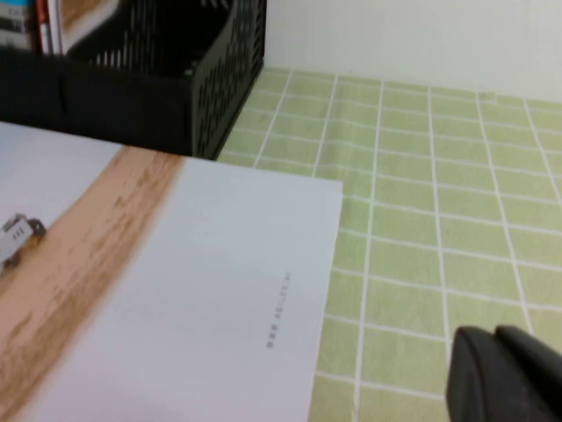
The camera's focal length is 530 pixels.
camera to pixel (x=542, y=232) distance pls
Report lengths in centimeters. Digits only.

40.0

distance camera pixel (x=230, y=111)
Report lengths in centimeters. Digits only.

46.5

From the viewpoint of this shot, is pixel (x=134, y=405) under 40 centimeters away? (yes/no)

Yes.

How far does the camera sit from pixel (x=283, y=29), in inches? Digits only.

22.4

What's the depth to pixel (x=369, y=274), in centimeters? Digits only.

34.9

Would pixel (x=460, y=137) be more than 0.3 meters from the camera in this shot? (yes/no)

Yes.

